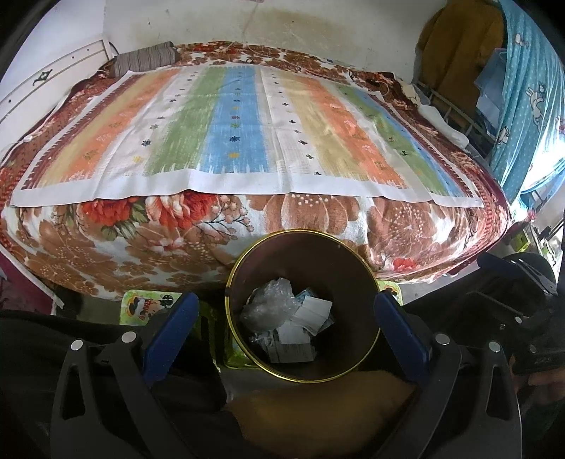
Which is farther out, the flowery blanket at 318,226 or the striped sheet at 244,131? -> The striped sheet, it's more distant.
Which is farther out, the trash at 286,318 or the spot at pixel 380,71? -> The spot at pixel 380,71, it's more distant.
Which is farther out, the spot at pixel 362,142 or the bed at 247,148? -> The spot at pixel 362,142, it's more distant.
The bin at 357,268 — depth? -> It's 36.8 cm away.
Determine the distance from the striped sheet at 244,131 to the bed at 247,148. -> It's about 7.4 cm.
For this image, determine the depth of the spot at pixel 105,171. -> Around 27.8 cm.
